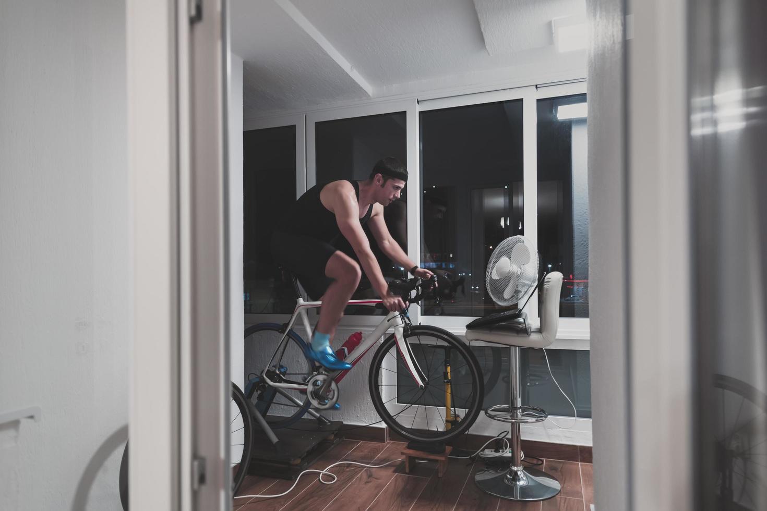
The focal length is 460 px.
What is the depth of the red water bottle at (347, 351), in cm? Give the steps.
Endpoints: (358, 331), (335, 382)
Real size ≈ 37.1 cm
Size in the image = √((358 - 335)² + (382 - 331)²) = 56 px
Depth = focal length · real size / size in the image = 460 · 37.1 / 56 = 304.8 cm
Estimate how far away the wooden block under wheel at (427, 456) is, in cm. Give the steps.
Endpoints: (401, 451), (451, 450)
Real size ≈ 29.0 cm
Size in the image = √((451 - 401)² + (451 - 450)²) = 50 px
Depth = focal length · real size / size in the image = 460 · 29.0 / 50 = 266.8 cm
